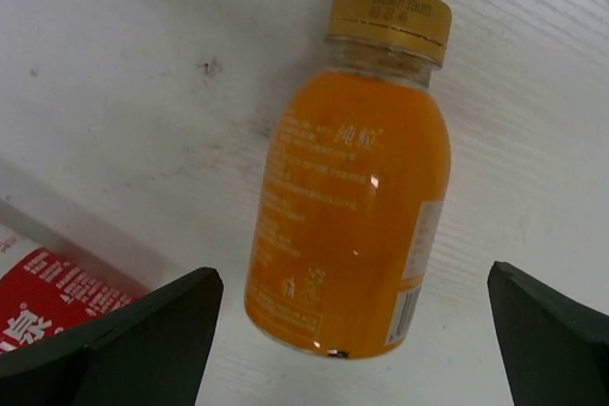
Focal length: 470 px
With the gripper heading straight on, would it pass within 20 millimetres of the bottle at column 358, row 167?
no
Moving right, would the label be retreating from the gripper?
yes
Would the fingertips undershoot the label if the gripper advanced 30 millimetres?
no
